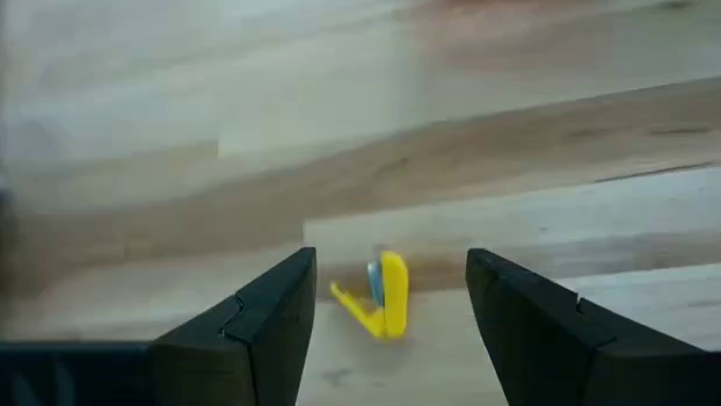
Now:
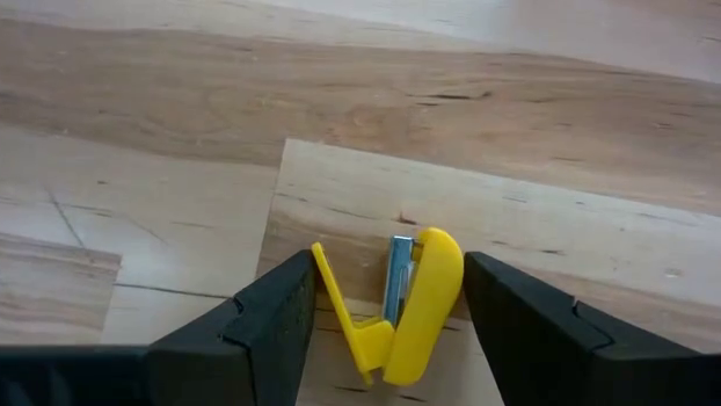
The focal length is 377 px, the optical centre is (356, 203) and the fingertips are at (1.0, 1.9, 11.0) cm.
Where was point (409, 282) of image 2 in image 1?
[382, 285]
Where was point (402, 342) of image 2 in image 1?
[389, 316]
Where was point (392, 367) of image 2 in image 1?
[389, 328]
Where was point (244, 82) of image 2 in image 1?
[273, 197]
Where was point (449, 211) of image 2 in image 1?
[402, 235]
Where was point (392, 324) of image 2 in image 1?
[382, 308]
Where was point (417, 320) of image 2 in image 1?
[395, 302]
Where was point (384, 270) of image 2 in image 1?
[369, 281]
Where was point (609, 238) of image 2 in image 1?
[500, 220]
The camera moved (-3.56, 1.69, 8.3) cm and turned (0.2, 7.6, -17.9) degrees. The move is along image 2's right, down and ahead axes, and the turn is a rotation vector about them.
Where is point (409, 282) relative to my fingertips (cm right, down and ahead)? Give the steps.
Same point in image 1: (382, 285)
Lens distortion: small
With the camera's turn undone = (382, 285) rotated by (-0.2, -7.6, 17.9) degrees = (306, 283)
Disparity in x = 306 - 409 = -103 px
Pixels from centre = 306 - 356 = -50 px
Depth = (focal length * move right - pixels from centre * move ahead) / disparity = (377 * (-3.56) - (-50) * 8.3) / (-103) = (-1342.12 - (-415)) / (-103) = -927.12 / (-103) = 9.0 cm
Right of the camera = (x - centre x) * depth / focal length = (409 - 356) * 9.0 / 377 = 1.3 cm
Down from the camera = (y - centre y) * depth / focal length = (282 - 203) * 9.0 / 377 = 1.9 cm
Offset = (right, down, depth) - fingertips = (1.3, 1.9, 9.0) - (1.0, 1.9, 11.0) = (0.3, 0.0, -2.0) cm
Would the fingertips close on that exact spot? yes
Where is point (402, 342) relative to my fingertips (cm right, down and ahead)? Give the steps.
Same point in image 1: (389, 316)
Lens distortion: small
With the camera's turn undone = (389, 316) rotated by (-0.2, -7.6, 17.9) degrees = (303, 315)
Disparity in x = 303 - 402 = -99 px
Pixels from centre = 303 - 356 = -53 px
Depth = (focal length * move right - pixels from centre * move ahead) / disparity = (377 * (-3.56) - (-53) * 8.3) / (-99) = (-1342.12 - (-439.9)) / (-99) = -902.22 / (-99) = 9.1 cm
Right of the camera = (x - centre x) * depth / focal length = (402 - 356) * 9.1 / 377 = 1.1 cm
Down from the camera = (y - centre y) * depth / focal length = (342 - 203) * 9.1 / 377 = 3.4 cm
Offset = (right, down, depth) - fingertips = (1.1, 3.4, 9.1) - (1.0, 1.9, 11.0) = (0.1, 1.5, -1.9) cm
Would the fingertips close on that exact spot? yes
